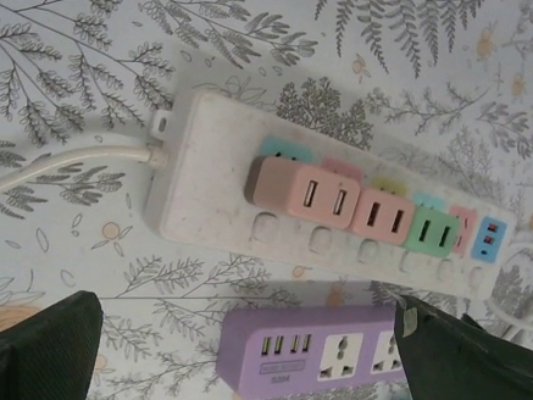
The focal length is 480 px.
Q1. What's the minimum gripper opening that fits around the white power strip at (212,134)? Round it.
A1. approx. 7 centimetres

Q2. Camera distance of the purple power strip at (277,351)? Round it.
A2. approx. 30 centimetres

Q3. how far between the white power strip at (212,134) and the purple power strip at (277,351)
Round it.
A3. approx. 14 centimetres

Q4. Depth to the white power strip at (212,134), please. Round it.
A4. approx. 24 centimetres

